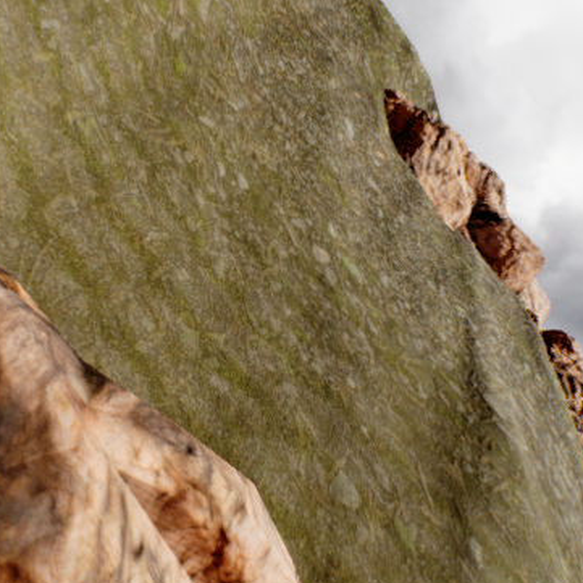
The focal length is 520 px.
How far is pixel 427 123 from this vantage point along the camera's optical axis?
55591 mm

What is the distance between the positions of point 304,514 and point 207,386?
4.63 metres

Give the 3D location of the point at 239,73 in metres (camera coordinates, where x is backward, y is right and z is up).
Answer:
(-30.89, -3.24, 13.36)

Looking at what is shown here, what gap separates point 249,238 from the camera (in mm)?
23134

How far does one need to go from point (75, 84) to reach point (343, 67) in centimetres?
3703

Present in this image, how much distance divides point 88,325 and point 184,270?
5479 mm

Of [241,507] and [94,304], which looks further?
[94,304]

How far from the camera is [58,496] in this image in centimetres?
731

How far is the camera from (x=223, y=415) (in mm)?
15613

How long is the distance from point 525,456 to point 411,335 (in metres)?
8.64

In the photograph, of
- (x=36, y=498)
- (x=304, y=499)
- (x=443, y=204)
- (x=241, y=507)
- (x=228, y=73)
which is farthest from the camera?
(x=443, y=204)

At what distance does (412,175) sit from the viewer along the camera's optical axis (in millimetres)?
52253

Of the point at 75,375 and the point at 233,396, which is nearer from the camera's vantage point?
the point at 75,375

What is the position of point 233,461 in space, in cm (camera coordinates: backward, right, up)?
(-1474, -170, -477)

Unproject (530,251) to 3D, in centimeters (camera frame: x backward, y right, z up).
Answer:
(-5640, 2448, 433)

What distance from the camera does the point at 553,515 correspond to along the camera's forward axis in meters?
29.1

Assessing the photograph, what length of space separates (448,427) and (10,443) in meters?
22.0

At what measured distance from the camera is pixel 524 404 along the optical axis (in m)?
36.8

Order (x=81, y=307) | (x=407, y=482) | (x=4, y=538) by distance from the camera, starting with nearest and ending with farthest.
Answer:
(x=4, y=538) < (x=81, y=307) < (x=407, y=482)

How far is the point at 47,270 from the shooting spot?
12979 millimetres

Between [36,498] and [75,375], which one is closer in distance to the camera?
[36,498]

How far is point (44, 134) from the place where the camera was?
1474 cm

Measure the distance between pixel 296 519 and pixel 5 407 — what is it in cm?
1000
